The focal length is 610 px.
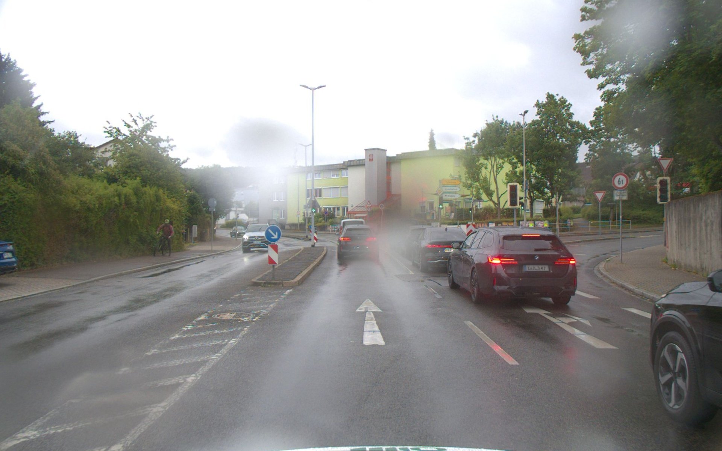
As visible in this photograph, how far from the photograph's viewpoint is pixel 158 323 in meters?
9.42

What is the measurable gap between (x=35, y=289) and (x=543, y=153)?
5846 centimetres

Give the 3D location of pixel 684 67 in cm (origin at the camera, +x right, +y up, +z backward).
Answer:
(785, 363, -1500)

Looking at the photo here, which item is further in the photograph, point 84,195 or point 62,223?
point 84,195

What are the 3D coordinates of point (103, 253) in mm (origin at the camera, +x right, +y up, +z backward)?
(-10773, -1256, -24848)

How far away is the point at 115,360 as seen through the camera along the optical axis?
6945 mm

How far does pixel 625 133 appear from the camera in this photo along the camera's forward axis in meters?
23.2

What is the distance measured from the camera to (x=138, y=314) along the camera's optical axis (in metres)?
10.4

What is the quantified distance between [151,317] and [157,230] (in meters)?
23.9

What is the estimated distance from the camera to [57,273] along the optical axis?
18.8 meters

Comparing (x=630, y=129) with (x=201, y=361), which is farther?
(x=630, y=129)

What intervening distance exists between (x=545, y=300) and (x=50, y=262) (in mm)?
16958

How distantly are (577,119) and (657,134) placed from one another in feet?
146

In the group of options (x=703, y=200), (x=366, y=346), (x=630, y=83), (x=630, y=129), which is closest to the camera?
(x=366, y=346)

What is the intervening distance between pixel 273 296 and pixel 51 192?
38.2ft

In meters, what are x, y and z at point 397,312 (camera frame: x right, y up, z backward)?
(0.53, -1.48, -10.43)

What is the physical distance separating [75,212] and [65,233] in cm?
78

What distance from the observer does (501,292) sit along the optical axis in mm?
11268

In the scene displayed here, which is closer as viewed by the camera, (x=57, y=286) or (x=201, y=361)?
(x=201, y=361)

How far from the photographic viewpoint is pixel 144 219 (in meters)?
30.2

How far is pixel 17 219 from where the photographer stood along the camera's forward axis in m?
18.0

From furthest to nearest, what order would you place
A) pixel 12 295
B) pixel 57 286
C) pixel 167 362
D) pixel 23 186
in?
pixel 23 186 → pixel 57 286 → pixel 12 295 → pixel 167 362

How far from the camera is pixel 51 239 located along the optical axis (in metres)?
20.6
